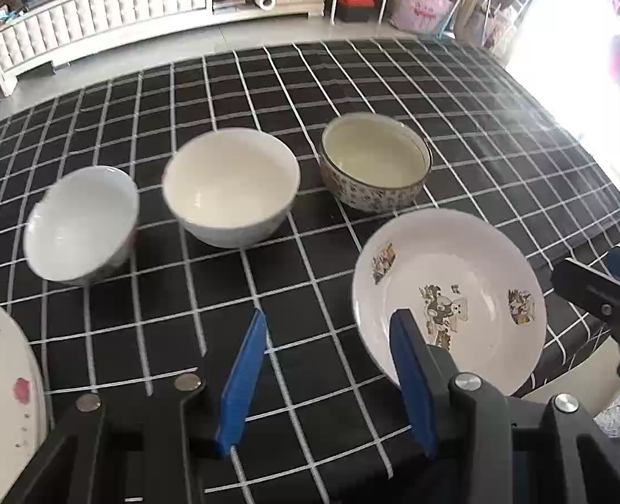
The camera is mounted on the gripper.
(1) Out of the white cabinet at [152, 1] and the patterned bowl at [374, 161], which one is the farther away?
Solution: The white cabinet.
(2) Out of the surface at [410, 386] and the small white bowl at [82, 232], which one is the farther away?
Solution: The small white bowl at [82, 232].
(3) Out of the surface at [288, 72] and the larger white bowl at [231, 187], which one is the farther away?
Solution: The surface at [288, 72].
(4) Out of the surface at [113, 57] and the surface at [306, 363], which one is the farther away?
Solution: The surface at [113, 57].
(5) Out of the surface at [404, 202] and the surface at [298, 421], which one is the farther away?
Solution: The surface at [404, 202].
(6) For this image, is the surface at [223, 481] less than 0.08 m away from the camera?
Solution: No.
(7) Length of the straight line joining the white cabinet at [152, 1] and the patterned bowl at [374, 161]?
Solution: 1.491 m.
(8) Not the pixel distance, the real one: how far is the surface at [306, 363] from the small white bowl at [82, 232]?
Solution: 0.230 m.
